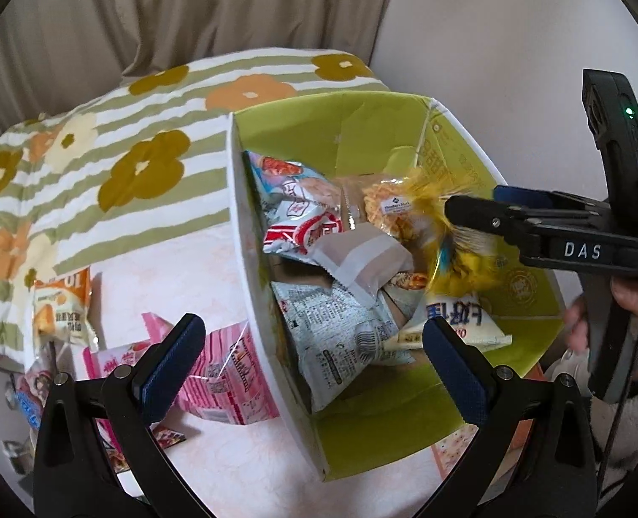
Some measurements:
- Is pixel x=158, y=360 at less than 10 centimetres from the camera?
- yes
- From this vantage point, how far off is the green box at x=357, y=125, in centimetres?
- about 28.0 centimetres
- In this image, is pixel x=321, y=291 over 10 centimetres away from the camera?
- yes
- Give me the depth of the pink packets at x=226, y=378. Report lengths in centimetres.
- about 17.0 centimetres
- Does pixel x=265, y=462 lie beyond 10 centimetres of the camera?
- yes
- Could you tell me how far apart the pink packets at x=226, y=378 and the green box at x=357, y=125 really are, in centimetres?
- about 29.6 centimetres
